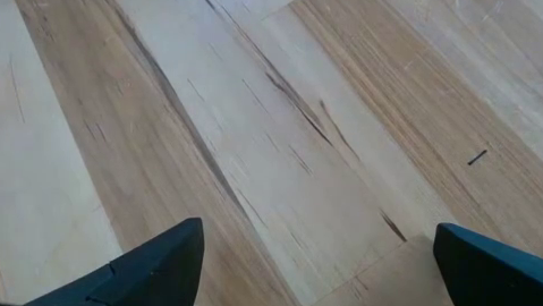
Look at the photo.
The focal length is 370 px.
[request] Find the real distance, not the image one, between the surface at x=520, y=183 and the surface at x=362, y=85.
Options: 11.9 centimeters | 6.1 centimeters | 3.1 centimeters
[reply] 6.1 centimeters
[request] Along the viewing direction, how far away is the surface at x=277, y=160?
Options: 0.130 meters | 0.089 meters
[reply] 0.130 meters
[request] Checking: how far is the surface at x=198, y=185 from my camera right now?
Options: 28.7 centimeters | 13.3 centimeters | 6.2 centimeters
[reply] 13.3 centimeters
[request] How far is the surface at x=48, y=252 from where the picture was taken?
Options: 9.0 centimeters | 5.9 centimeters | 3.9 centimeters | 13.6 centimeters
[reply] 13.6 centimeters
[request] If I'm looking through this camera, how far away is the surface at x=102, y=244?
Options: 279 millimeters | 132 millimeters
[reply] 132 millimeters
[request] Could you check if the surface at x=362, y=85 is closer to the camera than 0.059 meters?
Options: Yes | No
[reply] No
